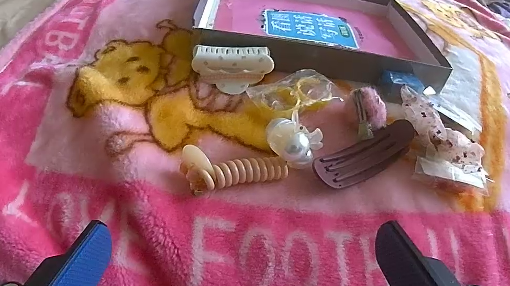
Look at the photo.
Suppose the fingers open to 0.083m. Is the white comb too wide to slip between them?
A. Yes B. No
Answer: B. No
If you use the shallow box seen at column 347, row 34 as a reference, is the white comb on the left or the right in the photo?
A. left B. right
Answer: A. left
